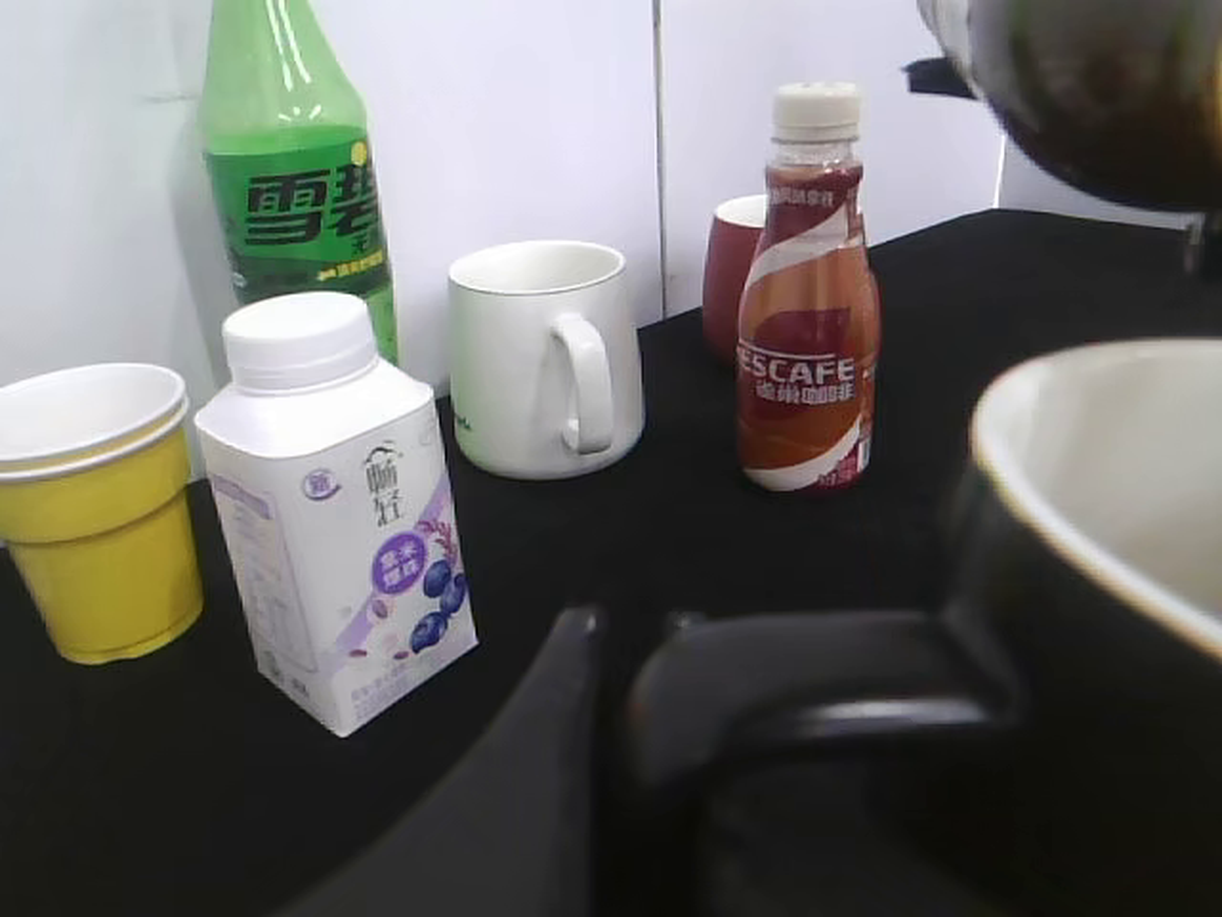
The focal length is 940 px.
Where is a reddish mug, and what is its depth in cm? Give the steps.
Location: (732, 268)
Opposite edges: (712, 347), (742, 197)
Apparent span = √((742 − 712)² + (347 − 197)²) = 153 px
Physical span ≈ 8.4 cm
Depth = focal length × physical span / apparent span = 940 × 8.4 / 153 = 51.6 cm
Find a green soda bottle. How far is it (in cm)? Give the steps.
Location: (287, 172)
Opposite edges: (212, 195), (373, 170)
Apparent span = √((373 − 212)² + (195 − 170)²) = 163 px
Physical span ≈ 5.6 cm
Depth = focal length × physical span / apparent span = 940 × 5.6 / 163 = 32.3 cm
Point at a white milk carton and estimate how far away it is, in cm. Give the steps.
Location: (344, 507)
Opposite edges: (284, 297), (390, 705)
Apparent span = √((390 − 284)² + (705 − 297)²) = 422 px
Physical span ≈ 12.3 cm
Depth = focal length × physical span / apparent span = 940 × 12.3 / 422 = 27.4 cm
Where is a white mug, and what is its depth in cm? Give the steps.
Location: (545, 354)
Opposite edges: (449, 367), (639, 353)
Apparent span = √((639 − 449)² + (367 − 353)²) = 191 px
Physical span ≈ 8.4 cm
Depth = focal length × physical span / apparent span = 940 × 8.4 / 191 = 41.3 cm
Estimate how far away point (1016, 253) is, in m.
0.665
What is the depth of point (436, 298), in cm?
48.3
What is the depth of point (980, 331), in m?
0.532
